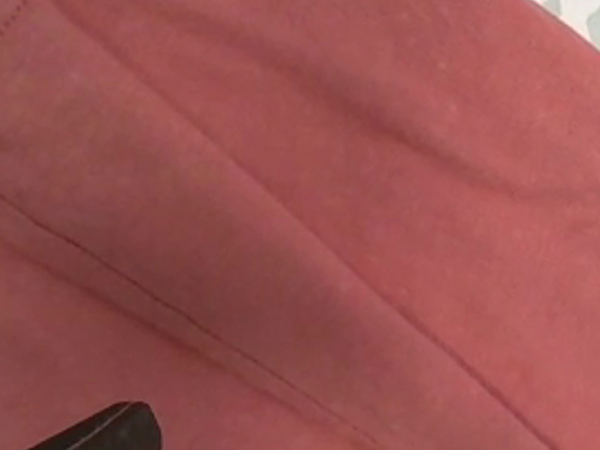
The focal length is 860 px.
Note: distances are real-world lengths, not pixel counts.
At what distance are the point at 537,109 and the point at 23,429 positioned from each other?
152 mm

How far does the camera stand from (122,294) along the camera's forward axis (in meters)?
0.208

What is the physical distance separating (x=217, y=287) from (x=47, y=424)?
0.162 feet

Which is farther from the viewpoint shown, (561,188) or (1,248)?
(561,188)

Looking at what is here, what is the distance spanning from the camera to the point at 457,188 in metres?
0.228

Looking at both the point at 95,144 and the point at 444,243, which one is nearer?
the point at 95,144

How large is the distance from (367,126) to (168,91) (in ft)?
0.158

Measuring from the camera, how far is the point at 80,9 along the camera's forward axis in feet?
0.667

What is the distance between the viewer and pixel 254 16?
0.211 metres

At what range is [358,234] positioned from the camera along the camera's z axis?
22.2 cm

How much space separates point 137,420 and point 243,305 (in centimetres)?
7.2

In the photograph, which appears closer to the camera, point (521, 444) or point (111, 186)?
point (111, 186)

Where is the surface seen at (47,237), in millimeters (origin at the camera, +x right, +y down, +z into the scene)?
(-55, 3, 204)

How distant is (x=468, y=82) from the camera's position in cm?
22.5

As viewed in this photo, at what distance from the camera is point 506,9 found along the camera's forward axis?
226mm

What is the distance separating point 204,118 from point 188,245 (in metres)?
0.030

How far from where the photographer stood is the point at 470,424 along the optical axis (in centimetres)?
23.1

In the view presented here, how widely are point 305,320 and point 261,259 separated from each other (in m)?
0.019

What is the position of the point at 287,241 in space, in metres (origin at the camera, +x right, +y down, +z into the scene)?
(-0.002, 0.004, 0.215)

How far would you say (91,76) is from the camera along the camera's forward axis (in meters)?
0.202

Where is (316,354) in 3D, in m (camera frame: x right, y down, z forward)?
(0.005, 0.033, 0.219)
